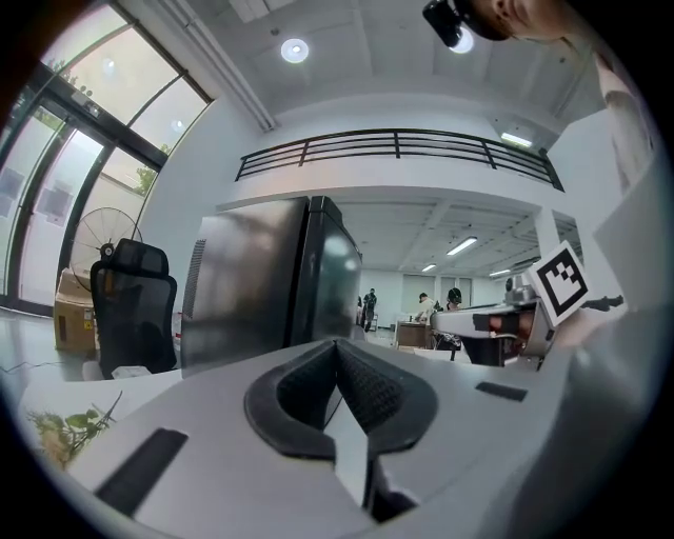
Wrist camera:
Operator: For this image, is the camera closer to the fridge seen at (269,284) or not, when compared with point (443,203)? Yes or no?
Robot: Yes.
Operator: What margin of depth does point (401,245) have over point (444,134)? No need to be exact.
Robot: About 2.3 m.
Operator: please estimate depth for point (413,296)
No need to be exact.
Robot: About 5.4 m.
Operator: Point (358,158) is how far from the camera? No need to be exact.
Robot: About 2.1 m.
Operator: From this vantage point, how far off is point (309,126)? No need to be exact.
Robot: About 2.7 m.
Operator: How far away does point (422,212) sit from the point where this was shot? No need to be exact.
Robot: About 2.5 m.
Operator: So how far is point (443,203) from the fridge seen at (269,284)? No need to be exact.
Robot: About 2.6 m.
